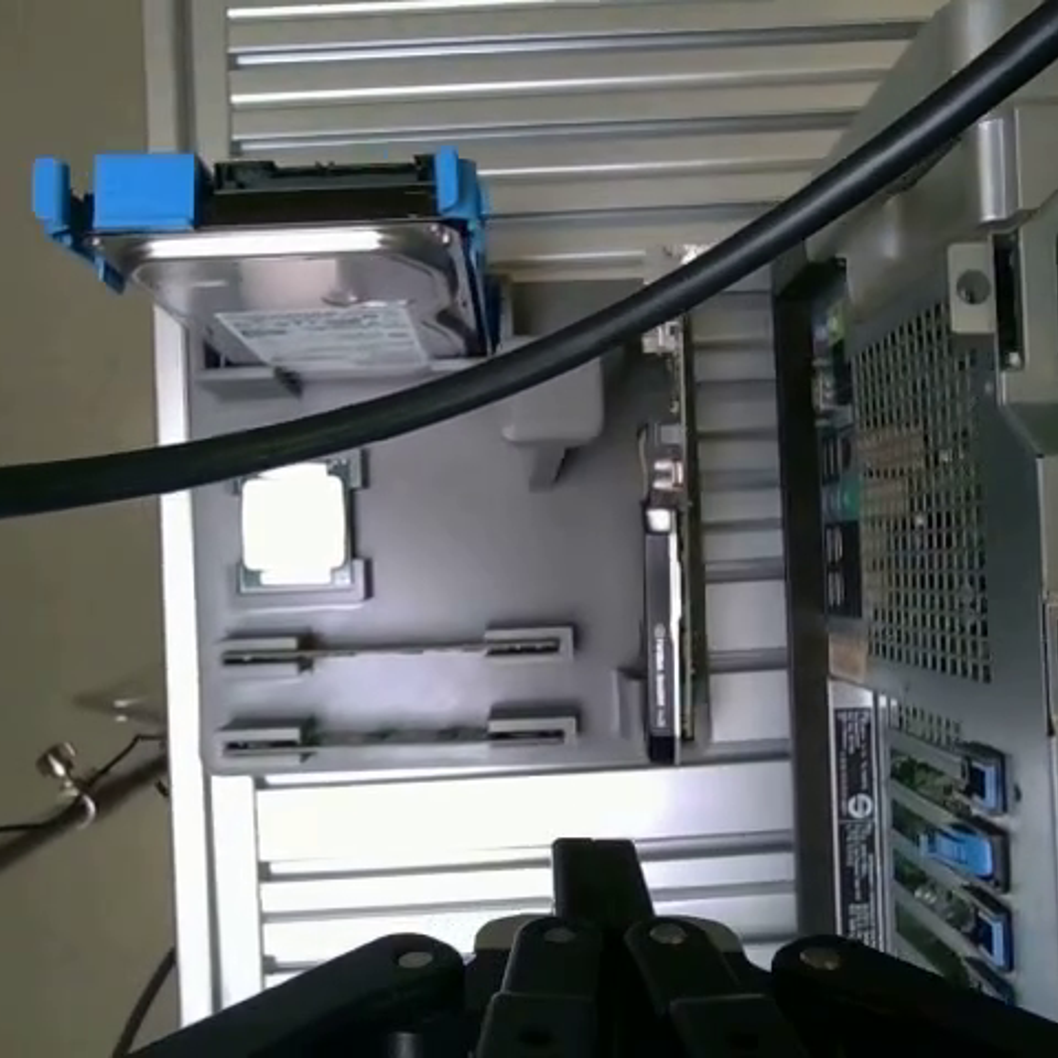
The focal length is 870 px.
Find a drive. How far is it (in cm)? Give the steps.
Position in the image: (298, 245)
Edge pixels: (98, 268), (482, 263)
Size in pixels = √((482 − 98)² + (268 − 263)²) = 384 px
Actual size ≈ 11.0 cm
Depth = focal length × actual size ÷ size in pixels = 870 × 11.0 ÷ 384 = 24.9 cm
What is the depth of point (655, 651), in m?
0.299
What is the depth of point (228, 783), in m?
0.377
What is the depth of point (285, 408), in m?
0.374
